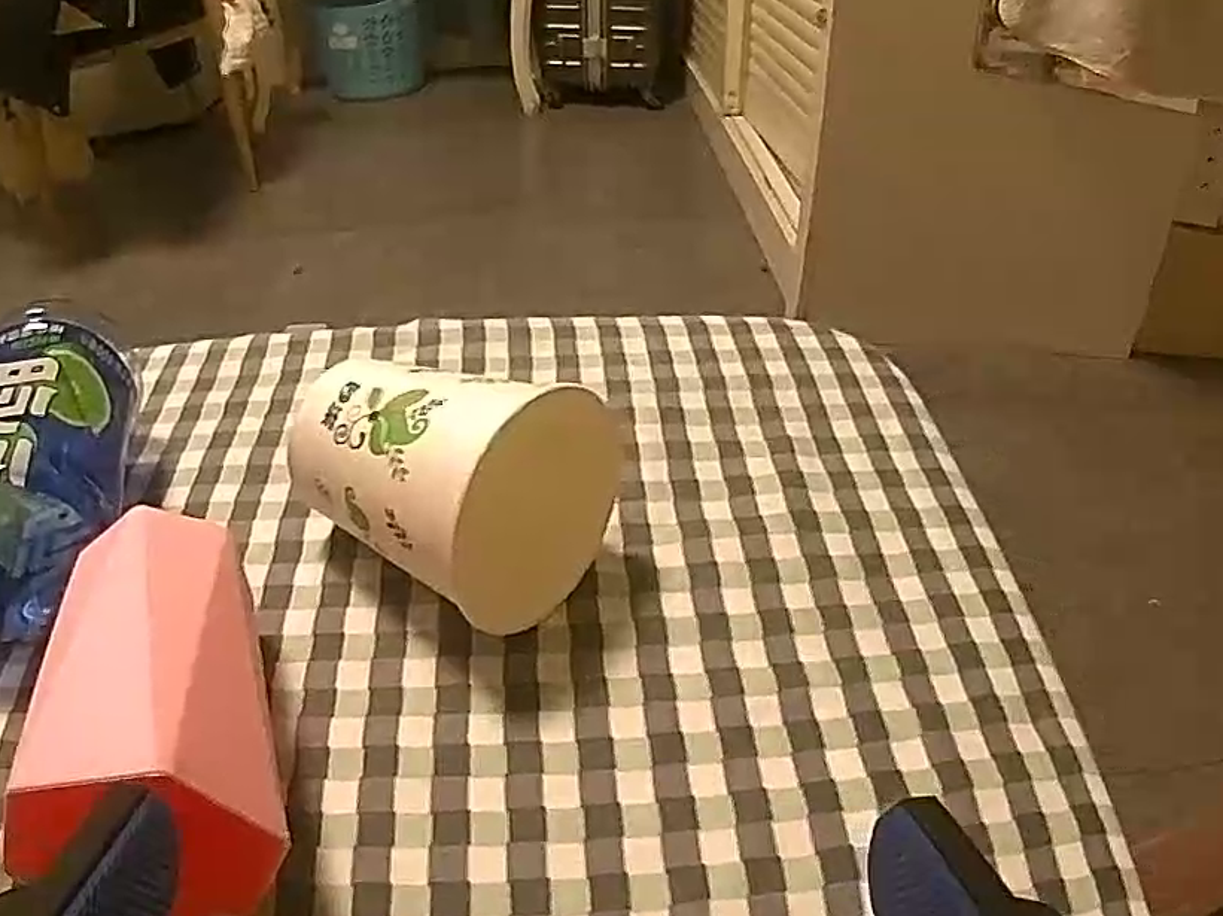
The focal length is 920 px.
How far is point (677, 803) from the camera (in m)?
0.23
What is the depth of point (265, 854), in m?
0.19
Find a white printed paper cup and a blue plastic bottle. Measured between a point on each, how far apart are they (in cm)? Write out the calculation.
White printed paper cup: at (483, 487), depth ≈ 22.9 cm
Blue plastic bottle: at (36, 447), depth ≈ 23.9 cm
Difference in the image plane ≈ 13.3 cm
Depth difference = 23.9 - 22.9 = 1.0 cm
Distance = sqrt(difference in the image plane^2 + depth difference^2) = sqrt(13.3^2 + 1.0^2) = 13.3 cm
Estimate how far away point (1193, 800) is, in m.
0.76
